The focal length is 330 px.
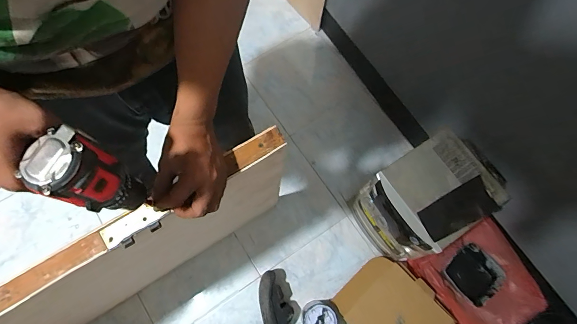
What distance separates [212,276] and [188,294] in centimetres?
10.4

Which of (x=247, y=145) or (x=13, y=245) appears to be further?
(x=13, y=245)

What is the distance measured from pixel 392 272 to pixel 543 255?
479mm

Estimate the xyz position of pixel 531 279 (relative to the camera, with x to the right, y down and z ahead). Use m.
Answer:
(0.835, 0.403, 1.147)

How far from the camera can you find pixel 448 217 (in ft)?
3.281

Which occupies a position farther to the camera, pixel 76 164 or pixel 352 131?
pixel 352 131

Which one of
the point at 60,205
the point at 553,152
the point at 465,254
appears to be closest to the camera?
the point at 553,152

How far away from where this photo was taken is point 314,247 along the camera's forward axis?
1272mm

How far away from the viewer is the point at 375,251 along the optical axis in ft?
4.133

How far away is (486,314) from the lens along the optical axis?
111.3cm

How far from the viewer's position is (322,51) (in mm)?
1549

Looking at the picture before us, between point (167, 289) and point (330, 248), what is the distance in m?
0.618

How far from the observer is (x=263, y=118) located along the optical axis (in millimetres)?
1433

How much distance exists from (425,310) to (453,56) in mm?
809

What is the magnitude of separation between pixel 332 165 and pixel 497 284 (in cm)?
71.0

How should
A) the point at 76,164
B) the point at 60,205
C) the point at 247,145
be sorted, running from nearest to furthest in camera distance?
the point at 76,164 < the point at 247,145 < the point at 60,205

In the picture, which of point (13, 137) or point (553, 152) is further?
point (553, 152)

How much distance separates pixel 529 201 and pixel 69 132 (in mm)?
1237

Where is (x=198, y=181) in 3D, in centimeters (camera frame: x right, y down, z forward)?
(-11.7, 2.5, 43.4)

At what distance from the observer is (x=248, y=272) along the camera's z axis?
4.026 feet

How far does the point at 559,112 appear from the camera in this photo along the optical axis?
777 millimetres

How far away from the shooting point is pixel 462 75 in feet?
3.313

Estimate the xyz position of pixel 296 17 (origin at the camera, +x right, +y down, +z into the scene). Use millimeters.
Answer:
(38, -672, 1557)
